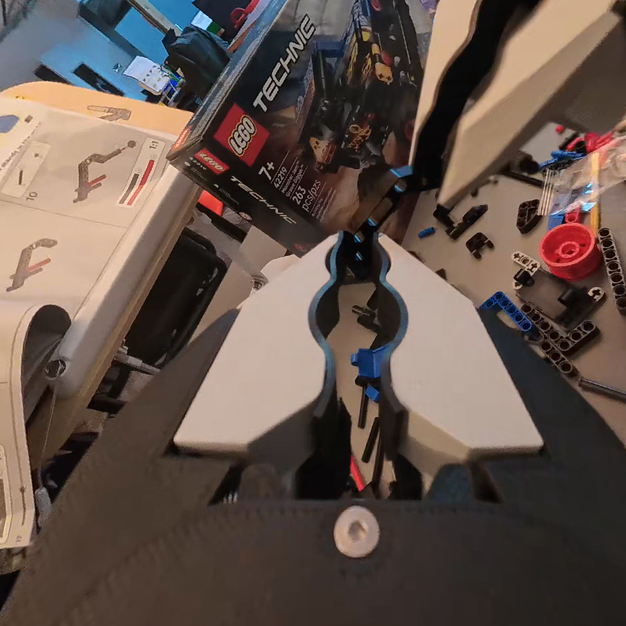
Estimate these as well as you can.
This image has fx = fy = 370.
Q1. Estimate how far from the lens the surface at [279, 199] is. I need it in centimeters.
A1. 26.4 cm

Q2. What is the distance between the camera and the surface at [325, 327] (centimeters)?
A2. 10.5 cm

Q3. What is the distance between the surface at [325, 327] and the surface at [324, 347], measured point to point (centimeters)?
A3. 1.8 cm

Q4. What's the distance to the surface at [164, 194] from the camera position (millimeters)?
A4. 314 mm

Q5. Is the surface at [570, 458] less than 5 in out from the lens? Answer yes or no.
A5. yes

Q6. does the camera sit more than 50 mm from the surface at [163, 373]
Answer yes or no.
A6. yes

